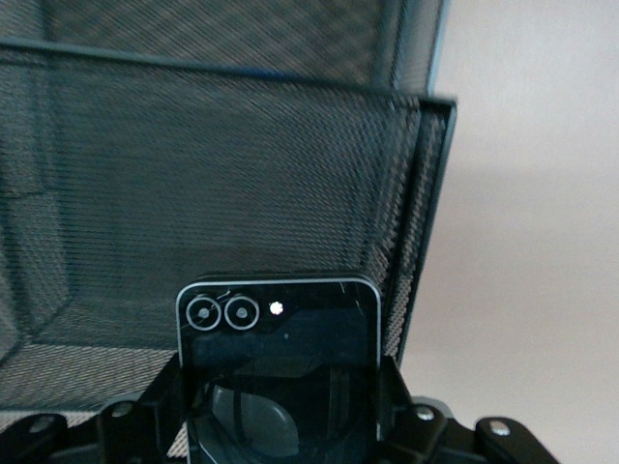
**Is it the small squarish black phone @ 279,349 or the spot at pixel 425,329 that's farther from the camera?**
The spot at pixel 425,329

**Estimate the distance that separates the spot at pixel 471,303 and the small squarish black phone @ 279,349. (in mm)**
279 mm

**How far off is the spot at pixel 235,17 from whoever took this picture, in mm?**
267 mm

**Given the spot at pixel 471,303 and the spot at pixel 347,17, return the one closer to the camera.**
The spot at pixel 347,17

